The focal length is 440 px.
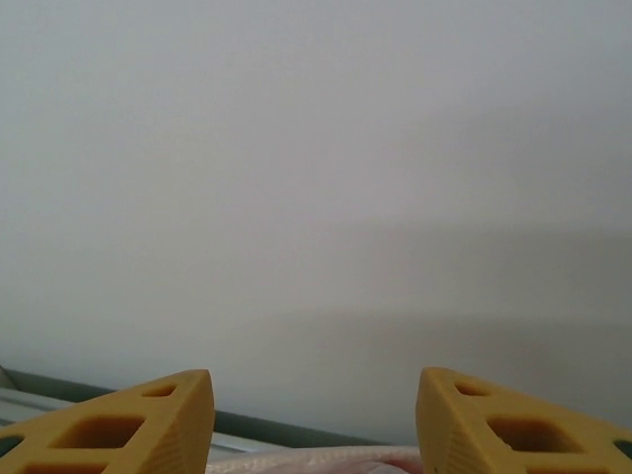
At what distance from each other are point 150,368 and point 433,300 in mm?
394

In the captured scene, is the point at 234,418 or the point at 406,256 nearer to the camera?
the point at 406,256

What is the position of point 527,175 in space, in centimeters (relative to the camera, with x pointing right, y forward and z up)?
(13.0, 27.1, 3.8)

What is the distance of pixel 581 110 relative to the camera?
0.240 meters

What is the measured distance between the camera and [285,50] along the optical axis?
0.266m

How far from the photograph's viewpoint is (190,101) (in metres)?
0.309

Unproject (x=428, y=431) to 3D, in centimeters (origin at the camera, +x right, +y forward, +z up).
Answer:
(2.2, 8.7, -3.8)

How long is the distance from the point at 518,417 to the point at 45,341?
0.696 metres

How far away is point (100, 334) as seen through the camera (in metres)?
0.558

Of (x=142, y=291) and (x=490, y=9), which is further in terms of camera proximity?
(x=142, y=291)

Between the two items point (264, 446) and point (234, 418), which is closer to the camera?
point (264, 446)

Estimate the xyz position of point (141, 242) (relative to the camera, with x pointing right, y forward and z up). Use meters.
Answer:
(-0.167, 0.422, -0.005)

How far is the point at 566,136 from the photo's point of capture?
25.0 centimetres

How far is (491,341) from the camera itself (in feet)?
1.201

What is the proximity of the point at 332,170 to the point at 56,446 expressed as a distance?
0.263 metres

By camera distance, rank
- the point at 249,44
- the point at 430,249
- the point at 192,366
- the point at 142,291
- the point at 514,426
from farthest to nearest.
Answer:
the point at 192,366 → the point at 142,291 → the point at 430,249 → the point at 249,44 → the point at 514,426

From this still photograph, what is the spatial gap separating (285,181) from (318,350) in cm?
19.4

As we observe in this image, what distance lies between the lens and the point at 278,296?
41.0 centimetres

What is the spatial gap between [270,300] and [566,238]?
24.9cm

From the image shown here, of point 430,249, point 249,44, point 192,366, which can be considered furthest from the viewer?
point 192,366

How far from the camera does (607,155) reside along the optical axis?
0.821 feet

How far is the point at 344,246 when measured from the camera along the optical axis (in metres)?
0.350

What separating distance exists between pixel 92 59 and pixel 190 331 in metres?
0.293
